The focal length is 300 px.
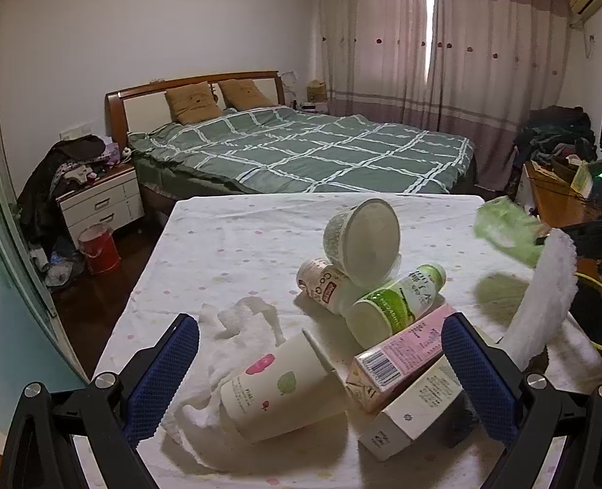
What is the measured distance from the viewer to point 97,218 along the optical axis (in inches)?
63.62

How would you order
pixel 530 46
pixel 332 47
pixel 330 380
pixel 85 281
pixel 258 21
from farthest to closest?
pixel 332 47
pixel 258 21
pixel 530 46
pixel 85 281
pixel 330 380

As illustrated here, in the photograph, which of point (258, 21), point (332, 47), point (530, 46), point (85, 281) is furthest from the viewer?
point (332, 47)

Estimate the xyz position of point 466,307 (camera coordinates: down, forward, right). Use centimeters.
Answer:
(8.3, 33.7, 21.3)

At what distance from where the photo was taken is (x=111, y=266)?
158.1cm

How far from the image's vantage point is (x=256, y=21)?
250.2cm

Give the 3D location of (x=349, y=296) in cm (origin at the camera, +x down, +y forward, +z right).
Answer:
(5.6, 30.8, 5.0)

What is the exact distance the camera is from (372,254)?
32.0cm

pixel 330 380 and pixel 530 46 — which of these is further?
pixel 530 46

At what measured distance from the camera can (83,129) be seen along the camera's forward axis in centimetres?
164.0

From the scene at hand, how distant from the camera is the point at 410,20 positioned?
7.914 feet

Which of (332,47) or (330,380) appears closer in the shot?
(330,380)

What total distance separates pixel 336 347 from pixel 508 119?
3.21m

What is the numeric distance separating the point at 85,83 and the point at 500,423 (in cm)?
253.3

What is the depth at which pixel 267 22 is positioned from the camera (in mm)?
2618

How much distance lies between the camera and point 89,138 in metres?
1.56

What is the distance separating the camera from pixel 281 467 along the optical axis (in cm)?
18.9

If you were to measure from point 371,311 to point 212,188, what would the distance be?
1243 mm

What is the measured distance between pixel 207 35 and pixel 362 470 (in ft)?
10.03

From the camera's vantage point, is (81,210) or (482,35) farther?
(482,35)

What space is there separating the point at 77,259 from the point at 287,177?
1465 mm

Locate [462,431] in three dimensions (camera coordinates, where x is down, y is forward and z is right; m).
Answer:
(0.161, 0.188, 0.134)

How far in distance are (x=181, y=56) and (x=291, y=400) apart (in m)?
2.79
